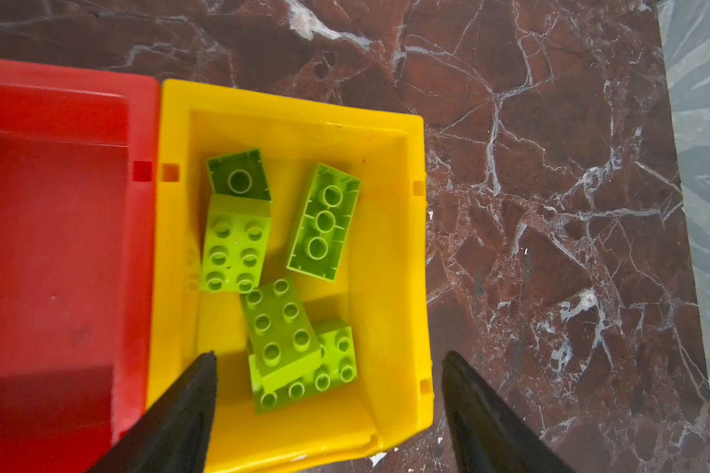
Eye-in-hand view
Input: if the hand moves 20 cm straight ahead, does it still fall short of the red bin @ [30, 231]
1: No
2: Yes
Output: 1
